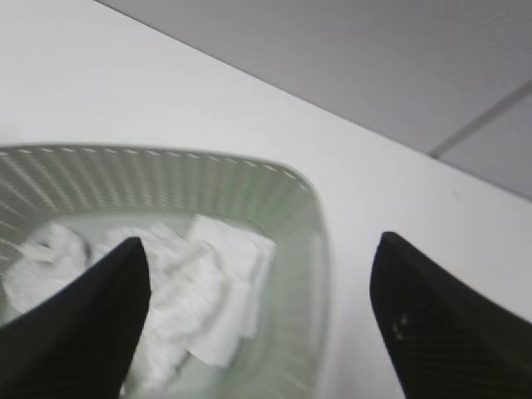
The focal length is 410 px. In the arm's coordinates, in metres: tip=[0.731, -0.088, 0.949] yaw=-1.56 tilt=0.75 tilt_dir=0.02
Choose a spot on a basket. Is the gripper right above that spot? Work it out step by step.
Basket: at (292, 204)
Where the gripper would land: (262, 297)
Error right in the image ≈ 0.018 m
Error up in the image ≈ 0.048 m
Image right, in the arm's axes = (cos(yaw), sin(yaw)) = (cos(-1.56), sin(-1.56)) = (0.011, -1.000)
Image up, in the arm's axes = (-sin(yaw), cos(yaw)) = (1.000, 0.011)
Move = error right × image right + error up × image up = 0.018 × (0.011, -1.000) + 0.048 × (1.000, 0.011) = (0.048, -0.017) m
Goal = tip + move = (0.731, -0.088) + (0.048, -0.017) = (0.779, -0.105) m
Distance to move = √(0.048² + (-0.017)²) = 0.051 m
Lined up (within 0.02 m)? 0.051 ≥ 0.02, so no
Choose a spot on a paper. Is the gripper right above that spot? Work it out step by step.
Paper: at (190, 283)
Where the gripper would land: (262, 297)
Error right in the image ≈ -0.047 m
Error up in the image ≈ 0.010 m
Image right, in the arm's axes = (cos(yaw), sin(yaw)) = (cos(-1.56), sin(-1.56)) = (0.011, -1.000)
Image up, in the arm's axes = (-sin(yaw), cos(yaw)) = (1.000, 0.011)
Move = error right × image right + error up × image up = -0.047 × (0.011, -1.000) + 0.010 × (1.000, 0.011) = (0.009, 0.047) m
Goal = tip + move = (0.731, -0.088) + (0.009, 0.047) = (0.740, -0.041) m
Distance to move = √(0.009² + 0.047²) = 0.048 m
Lined up (within 0.02 m)? 0.048 ≥ 0.02, so no
